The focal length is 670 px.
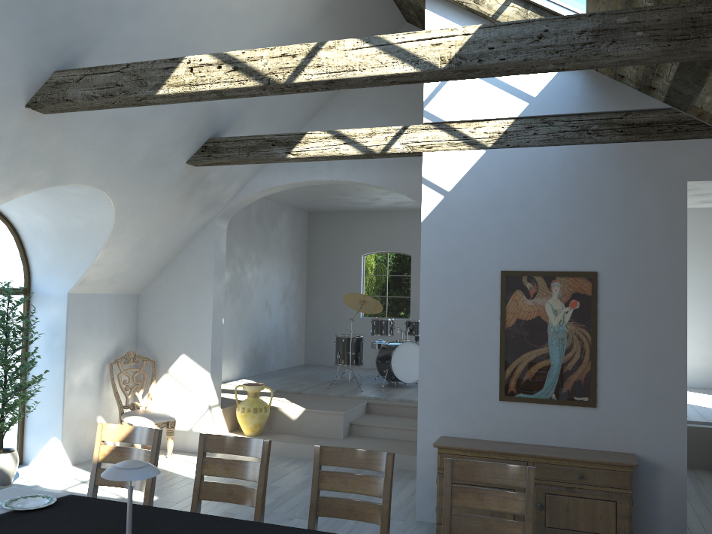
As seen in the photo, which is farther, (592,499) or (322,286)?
(322,286)

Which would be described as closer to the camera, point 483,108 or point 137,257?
point 483,108

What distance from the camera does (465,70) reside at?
3635 millimetres

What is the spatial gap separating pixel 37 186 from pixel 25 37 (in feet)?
4.89

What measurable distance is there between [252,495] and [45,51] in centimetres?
311

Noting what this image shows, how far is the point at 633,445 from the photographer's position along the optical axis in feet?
16.6

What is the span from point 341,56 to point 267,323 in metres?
7.94

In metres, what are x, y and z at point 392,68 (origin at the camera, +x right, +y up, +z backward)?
(0.21, 1.12, -3.74)

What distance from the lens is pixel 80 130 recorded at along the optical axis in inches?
202

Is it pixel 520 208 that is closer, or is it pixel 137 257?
pixel 520 208

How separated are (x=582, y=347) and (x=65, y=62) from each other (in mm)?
4294

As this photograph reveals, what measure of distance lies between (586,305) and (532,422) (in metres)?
1.01

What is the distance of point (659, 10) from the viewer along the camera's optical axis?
330cm

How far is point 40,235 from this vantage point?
6.85 meters

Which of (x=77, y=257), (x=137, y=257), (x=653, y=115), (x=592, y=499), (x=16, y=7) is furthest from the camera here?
(x=137, y=257)

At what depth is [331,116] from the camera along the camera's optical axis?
7.34 meters

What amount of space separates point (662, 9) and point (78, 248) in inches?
223

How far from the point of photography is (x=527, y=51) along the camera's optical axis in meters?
3.50

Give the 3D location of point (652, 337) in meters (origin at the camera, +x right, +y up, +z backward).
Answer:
(2.24, -0.53, -5.04)

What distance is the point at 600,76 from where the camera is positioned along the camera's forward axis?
5.25m

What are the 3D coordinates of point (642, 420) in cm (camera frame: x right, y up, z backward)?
(216, -116, -504)

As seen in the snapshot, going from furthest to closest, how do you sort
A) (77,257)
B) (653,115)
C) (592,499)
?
(77,257)
(653,115)
(592,499)

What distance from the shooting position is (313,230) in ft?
42.4
